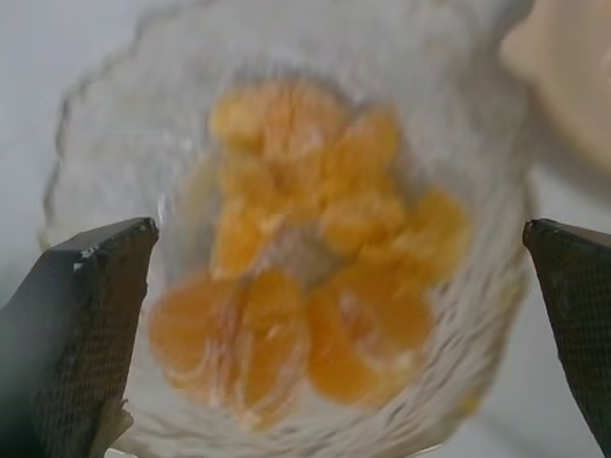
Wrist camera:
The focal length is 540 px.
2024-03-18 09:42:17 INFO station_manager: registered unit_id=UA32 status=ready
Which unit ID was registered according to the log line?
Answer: UA32
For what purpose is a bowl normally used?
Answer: A bowl is normally used to hold or serve food.
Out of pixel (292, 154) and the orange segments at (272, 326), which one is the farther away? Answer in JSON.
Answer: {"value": "pixel (292, 154)"}
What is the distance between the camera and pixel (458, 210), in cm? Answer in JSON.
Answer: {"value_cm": 22.0}
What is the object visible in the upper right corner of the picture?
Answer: A blurry, pale peach-coloured object with a rounded edge
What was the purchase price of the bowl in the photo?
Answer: The purchase price of the bowl cannot be determined from the photo.
